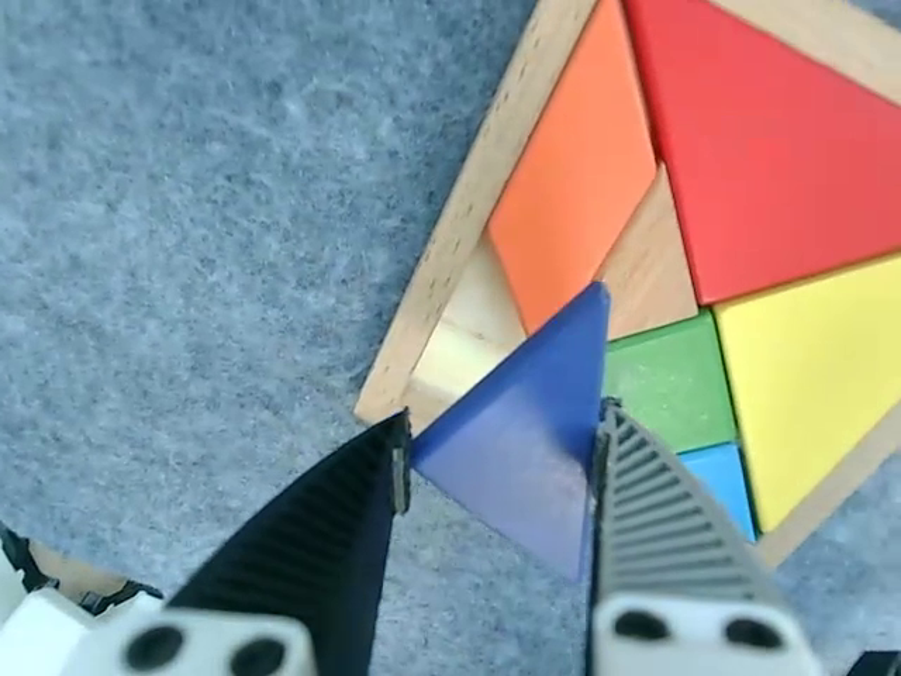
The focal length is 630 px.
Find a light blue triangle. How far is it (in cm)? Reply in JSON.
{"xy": [725, 479], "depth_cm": 15.9}
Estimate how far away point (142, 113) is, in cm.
13.8
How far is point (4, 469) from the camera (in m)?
0.183
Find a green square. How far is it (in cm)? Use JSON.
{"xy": [662, 387], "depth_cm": 14.8}
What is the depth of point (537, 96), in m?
0.122
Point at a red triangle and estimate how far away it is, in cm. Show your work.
Location: (775, 141)
Endpoints: (660, 154), (876, 95)
Size in the image = √((876 - 660)² + (154 - 95)²) = 224 px
True size ≈ 4.1 cm
Depth = focal length · true size / size in the image = 630 · 4.1 / 224 = 11.5 cm
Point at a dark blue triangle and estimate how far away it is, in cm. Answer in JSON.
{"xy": [528, 380], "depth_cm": 11.7}
